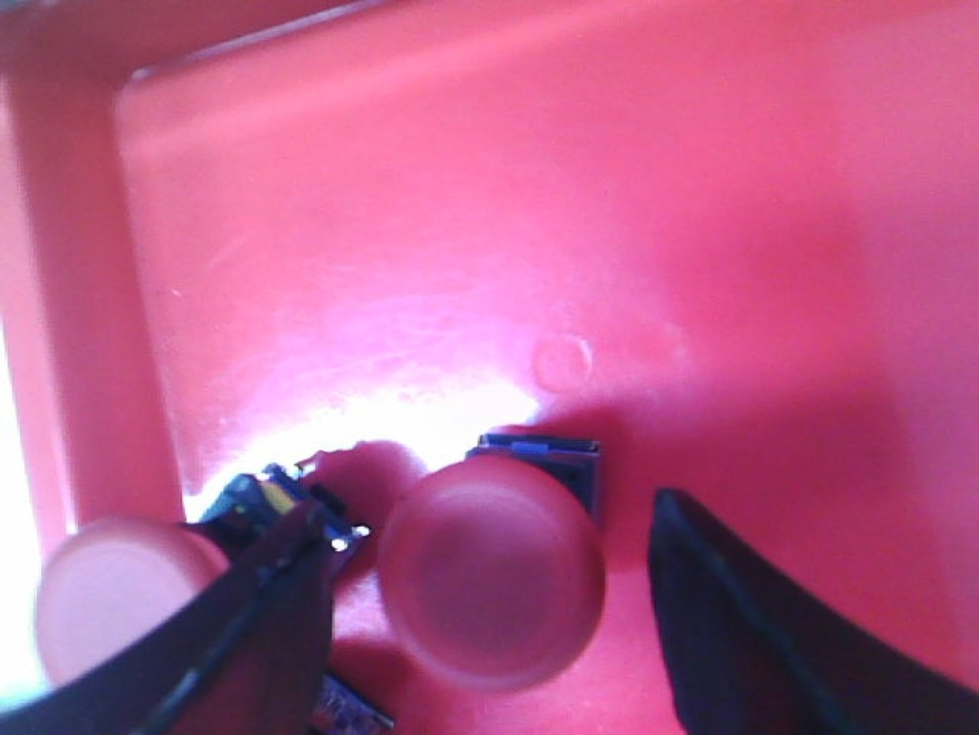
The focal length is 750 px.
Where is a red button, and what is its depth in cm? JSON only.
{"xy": [493, 570], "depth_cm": 12.1}
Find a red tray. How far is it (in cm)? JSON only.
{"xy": [459, 228], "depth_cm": 20.3}
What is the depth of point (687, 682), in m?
0.099
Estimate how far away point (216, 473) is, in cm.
21.2
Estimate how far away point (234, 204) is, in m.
0.214
